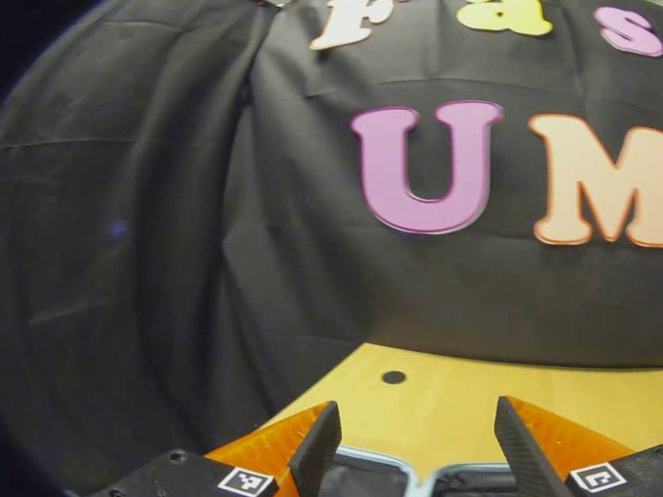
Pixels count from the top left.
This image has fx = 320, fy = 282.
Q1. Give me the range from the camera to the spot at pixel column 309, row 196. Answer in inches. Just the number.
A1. 30.7

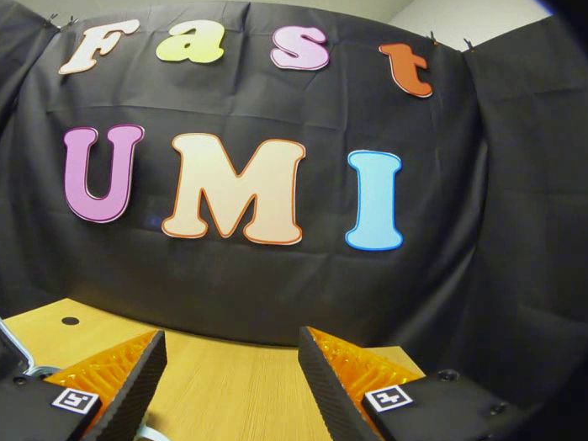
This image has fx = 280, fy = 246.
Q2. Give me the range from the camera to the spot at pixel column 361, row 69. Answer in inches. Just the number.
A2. 31.1

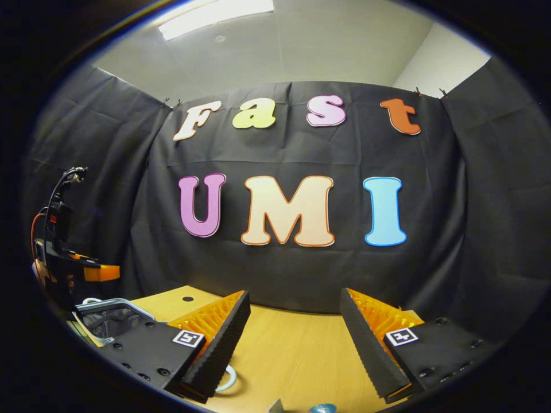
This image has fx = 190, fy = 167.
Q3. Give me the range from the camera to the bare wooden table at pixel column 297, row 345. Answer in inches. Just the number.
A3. 16.8

